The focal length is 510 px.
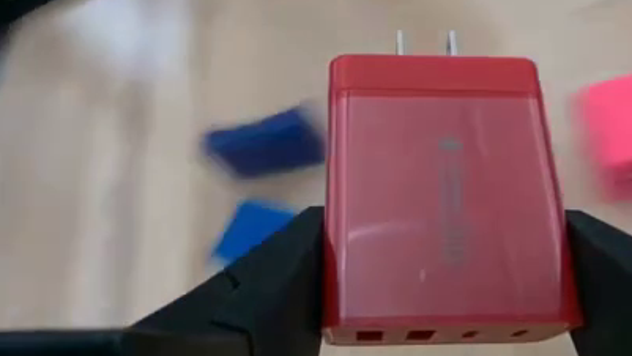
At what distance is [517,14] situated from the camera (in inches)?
10.51

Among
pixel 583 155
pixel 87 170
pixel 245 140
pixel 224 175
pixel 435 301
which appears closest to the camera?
pixel 435 301

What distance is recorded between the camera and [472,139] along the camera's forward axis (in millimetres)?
93

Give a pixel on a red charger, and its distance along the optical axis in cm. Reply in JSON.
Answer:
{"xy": [446, 224], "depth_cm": 8.7}

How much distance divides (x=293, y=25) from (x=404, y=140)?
279 millimetres

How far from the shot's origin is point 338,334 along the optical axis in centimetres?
8.7

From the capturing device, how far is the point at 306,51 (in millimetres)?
333

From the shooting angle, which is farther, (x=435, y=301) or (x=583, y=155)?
(x=583, y=155)

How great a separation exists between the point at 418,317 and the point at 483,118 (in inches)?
1.54

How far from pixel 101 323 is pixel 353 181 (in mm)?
248

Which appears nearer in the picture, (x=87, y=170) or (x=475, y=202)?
(x=475, y=202)

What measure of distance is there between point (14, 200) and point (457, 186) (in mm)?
383

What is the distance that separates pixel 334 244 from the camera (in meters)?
0.088

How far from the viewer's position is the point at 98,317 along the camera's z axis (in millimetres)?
299

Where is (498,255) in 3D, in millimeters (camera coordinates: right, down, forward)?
(31, 13, 84)

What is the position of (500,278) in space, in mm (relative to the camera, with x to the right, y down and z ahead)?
(31, 17, 83)

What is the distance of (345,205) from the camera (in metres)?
0.090

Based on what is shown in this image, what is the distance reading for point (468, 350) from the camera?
198mm
